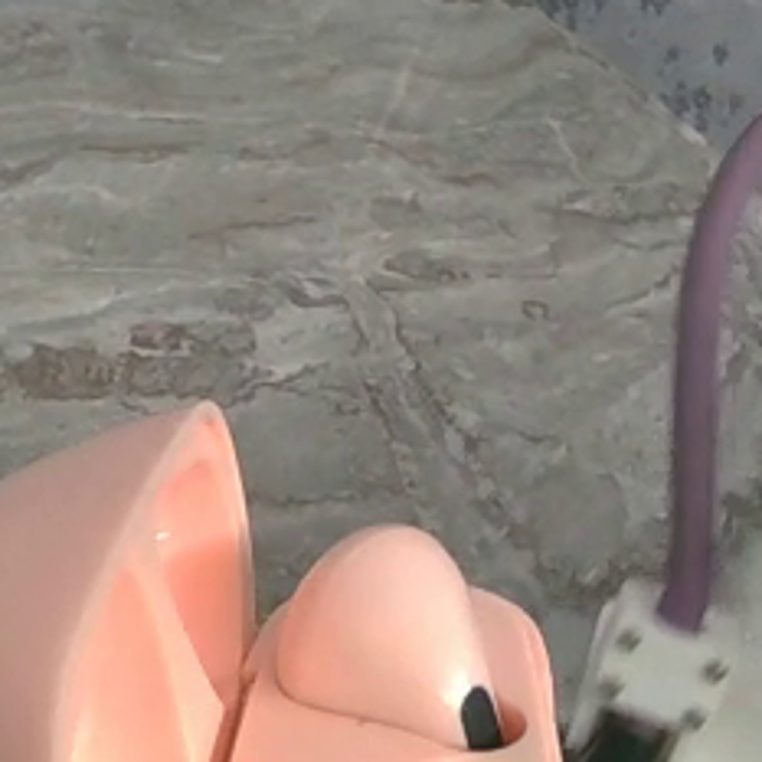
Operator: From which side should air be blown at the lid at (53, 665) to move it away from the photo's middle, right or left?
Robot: right
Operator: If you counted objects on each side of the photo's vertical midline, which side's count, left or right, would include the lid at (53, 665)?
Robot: left
